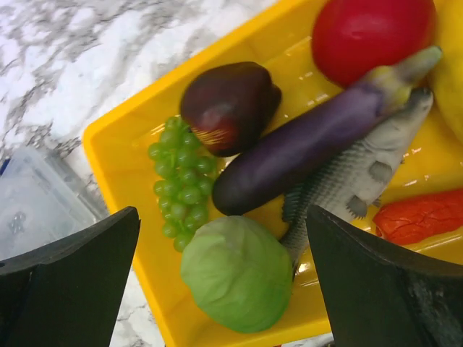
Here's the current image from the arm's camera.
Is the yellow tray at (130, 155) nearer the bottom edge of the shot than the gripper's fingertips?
no
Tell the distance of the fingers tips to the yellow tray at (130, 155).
19.7 centimetres
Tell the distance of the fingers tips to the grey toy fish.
12.7 centimetres
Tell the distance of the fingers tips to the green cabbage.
7.6 centimetres
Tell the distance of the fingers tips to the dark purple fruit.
10.0 centimetres
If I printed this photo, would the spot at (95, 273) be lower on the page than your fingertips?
yes
